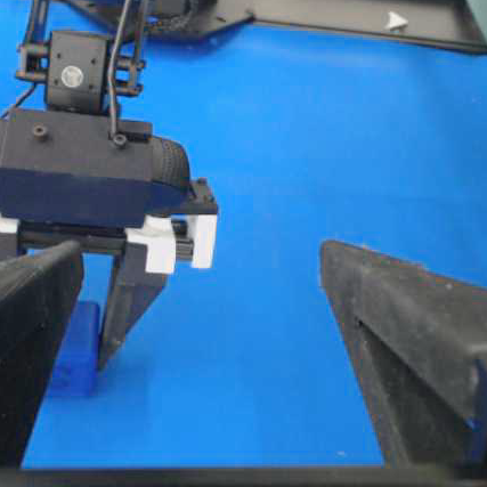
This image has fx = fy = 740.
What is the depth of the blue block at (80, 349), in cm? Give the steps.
Physical span ≈ 5.1 cm
Edges: (68, 395), (93, 303)
Apparent span = sqrt((93 - 68)^2 + (395 - 303)^2) = 95 px
Distance from the camera = focal length * physical span / apparent span = 740 * 5.1 / 95 = 39.7 cm
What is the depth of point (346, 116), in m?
0.66
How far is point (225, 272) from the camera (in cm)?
50.2
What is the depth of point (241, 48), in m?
0.71
